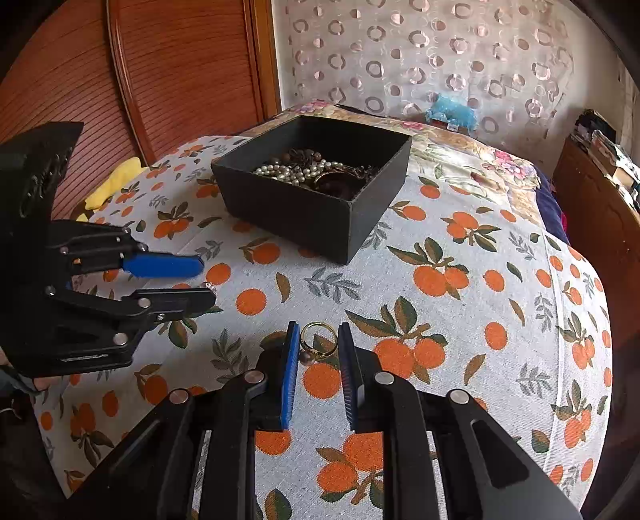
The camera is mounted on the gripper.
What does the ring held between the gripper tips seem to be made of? Gold-coloured metal
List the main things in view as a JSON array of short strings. ["black gripper jaws", "gold-coloured ring", "black open box", "beaded jewellery", "cloth with orange fruit and leaf print", "wooden headboard", "curtain with circle pattern", "yellow item", "light blue item", "wooden furniture"]
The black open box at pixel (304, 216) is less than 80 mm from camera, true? no
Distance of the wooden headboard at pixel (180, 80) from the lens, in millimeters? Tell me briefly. I'd say 634 mm.
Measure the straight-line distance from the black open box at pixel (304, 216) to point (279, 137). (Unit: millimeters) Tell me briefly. About 123 mm, straight-line.
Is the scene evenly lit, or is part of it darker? The lighting is uneven, with the patterned cloth bright and the edges of the photo much darker.
